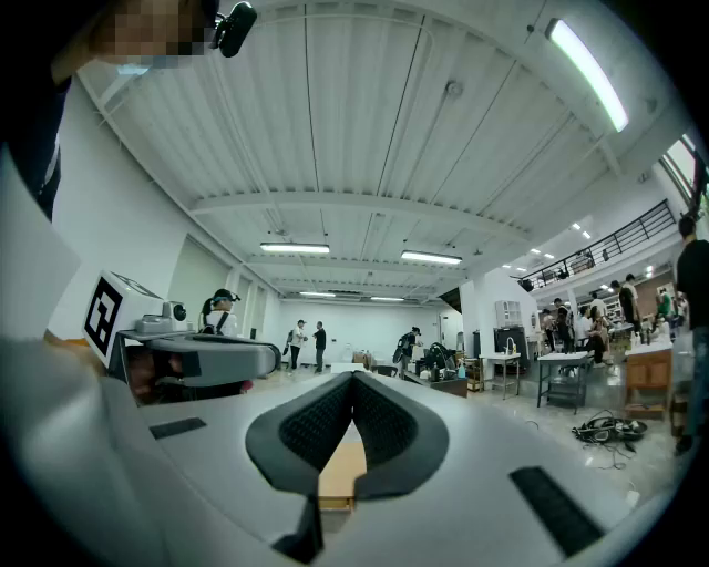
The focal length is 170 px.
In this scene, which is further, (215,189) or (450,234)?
(450,234)

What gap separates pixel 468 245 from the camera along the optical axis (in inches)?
108.83

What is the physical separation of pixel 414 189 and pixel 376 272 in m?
2.651

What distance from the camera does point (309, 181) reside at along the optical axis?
1710 millimetres

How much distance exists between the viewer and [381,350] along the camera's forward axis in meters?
5.012

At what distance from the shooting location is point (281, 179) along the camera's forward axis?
166.3cm

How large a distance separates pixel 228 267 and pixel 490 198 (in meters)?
4.862

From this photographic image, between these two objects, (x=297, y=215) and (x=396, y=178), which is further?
(x=297, y=215)

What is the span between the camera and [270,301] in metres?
4.855

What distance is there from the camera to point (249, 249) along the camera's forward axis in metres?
3.178

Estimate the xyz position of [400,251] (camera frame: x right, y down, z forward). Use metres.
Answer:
(0.938, -0.711, 3.208)

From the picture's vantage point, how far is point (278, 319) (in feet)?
16.505

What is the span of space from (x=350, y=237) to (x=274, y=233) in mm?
1342

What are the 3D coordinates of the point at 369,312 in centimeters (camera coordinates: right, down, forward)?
(51.1, 80.8, 524.8)

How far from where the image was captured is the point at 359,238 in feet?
9.379

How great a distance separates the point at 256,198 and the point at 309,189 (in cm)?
69.0

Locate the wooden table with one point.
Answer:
(337, 478)

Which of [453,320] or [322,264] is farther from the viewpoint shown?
[453,320]
